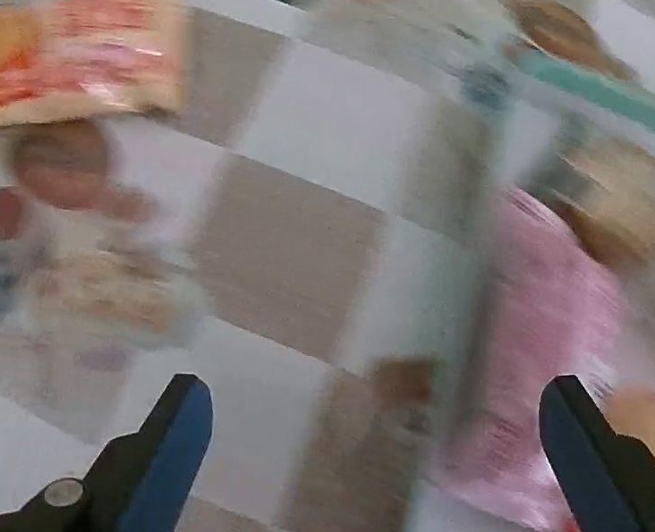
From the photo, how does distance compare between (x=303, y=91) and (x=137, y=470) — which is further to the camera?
(x=303, y=91)

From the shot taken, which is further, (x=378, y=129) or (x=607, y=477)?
(x=378, y=129)

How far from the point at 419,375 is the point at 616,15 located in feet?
0.751

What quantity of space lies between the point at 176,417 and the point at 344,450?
0.326ft

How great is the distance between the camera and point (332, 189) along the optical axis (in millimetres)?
208

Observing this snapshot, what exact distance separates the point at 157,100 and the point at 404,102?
101 mm

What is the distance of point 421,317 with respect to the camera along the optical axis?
0.649ft

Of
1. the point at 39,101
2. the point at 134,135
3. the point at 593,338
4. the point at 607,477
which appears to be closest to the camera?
the point at 607,477

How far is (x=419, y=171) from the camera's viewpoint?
0.214 m

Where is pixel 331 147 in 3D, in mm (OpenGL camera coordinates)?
(1, 46, -213)

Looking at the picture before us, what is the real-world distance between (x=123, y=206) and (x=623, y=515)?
7.39 inches

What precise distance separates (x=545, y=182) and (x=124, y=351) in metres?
0.172

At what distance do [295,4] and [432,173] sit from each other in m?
0.102

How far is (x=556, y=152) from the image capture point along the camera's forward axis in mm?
219

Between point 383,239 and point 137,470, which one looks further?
point 383,239

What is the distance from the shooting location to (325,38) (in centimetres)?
22.7

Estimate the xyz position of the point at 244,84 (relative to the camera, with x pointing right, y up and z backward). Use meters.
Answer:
(-0.035, 0.075, -0.217)

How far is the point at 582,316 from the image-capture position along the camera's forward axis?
6.33 inches

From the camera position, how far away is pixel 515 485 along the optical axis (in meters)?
0.150

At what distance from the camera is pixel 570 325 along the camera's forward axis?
160mm

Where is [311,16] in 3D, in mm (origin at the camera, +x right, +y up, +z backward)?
(-8, 112, -230)

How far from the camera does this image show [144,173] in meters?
0.203

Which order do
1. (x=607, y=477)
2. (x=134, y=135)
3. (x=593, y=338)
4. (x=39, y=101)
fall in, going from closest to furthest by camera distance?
1. (x=607, y=477)
2. (x=593, y=338)
3. (x=39, y=101)
4. (x=134, y=135)
